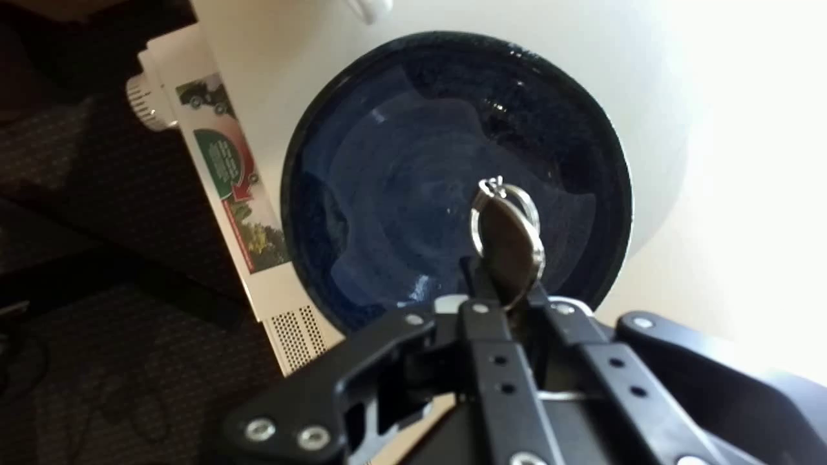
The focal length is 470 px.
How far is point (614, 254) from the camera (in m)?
0.255
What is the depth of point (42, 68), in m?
1.046
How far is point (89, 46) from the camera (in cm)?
104.3
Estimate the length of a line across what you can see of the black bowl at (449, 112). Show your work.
Physical size ≈ 18.0 cm
Edges: (281, 193), (624, 158)
Apparent size = √((624 − 281)² + (193 − 158)²) = 345 px
